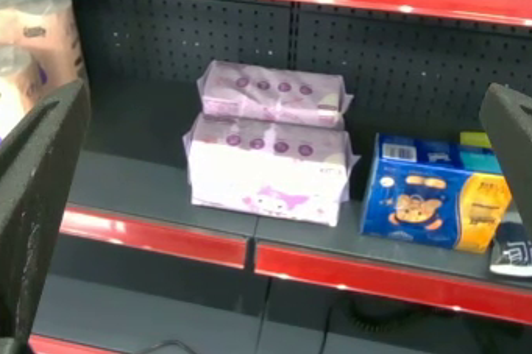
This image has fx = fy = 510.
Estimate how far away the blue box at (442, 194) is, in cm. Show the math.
Real size: about 16.5 cm
Edges: (367, 181), (507, 206)
Apparent size = sqrt((507 - 367)^2 + (206 - 181)^2) = 142 px
Distance = focal length * real size / apparent size = 510 * 16.5 / 142 = 59.3 cm
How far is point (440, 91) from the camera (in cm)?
79.2
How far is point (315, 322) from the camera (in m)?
0.933
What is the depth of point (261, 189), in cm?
64.9
